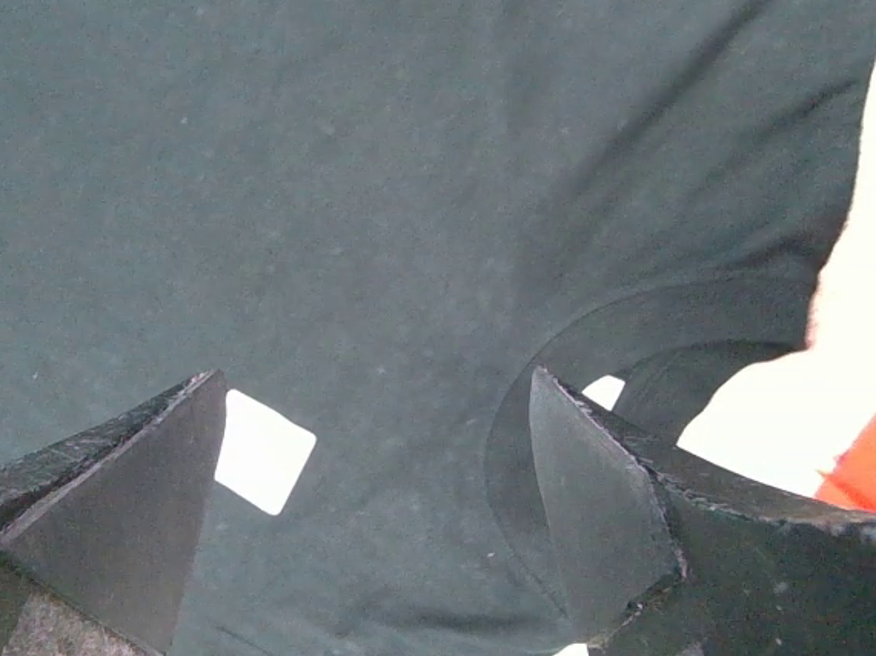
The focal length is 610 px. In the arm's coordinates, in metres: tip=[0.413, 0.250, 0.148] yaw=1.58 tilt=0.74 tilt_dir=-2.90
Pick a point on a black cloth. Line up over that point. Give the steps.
Black cloth: pixel (345, 175)
Where the gripper would land: (448, 307)
Gap right in the picture ≈ -0.047 m
Gap up in the picture ≈ 0.058 m
Picture right, in the arm's axes = (cos(yaw), sin(yaw)) = (cos(1.58), sin(1.58)) = (-0.009, 1.000)
Picture up, in the arm's axes = (-sin(yaw), cos(yaw)) = (-1.000, -0.009)
Move = gap right × picture right + gap up × picture up = -0.047 × (-0.009, 1.000) + 0.058 × (-1.000, -0.009) = (-0.058, -0.048) m
Target = tip + move = (0.413, 0.250) + (-0.058, -0.048) = (0.355, 0.202) m
Distance to move = √((-0.058)² + (-0.048)²) = 0.075 m
Lined up before moving (within 0.02 m)? 0.075 ≥ 0.02, so no
